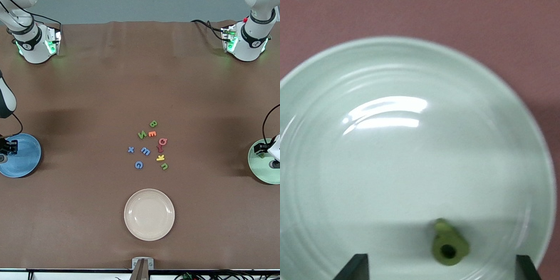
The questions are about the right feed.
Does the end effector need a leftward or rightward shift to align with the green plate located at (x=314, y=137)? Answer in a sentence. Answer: With the gripper as reference, the green plate located at (x=314, y=137) sits to the left.
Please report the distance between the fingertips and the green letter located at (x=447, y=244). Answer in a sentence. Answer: Right now, the green letter located at (x=447, y=244) is 36 millimeters from the gripper tips.
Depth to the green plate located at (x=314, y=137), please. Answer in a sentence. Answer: Relative to the camera, the green plate located at (x=314, y=137) sits at a depth of 188 millimeters.
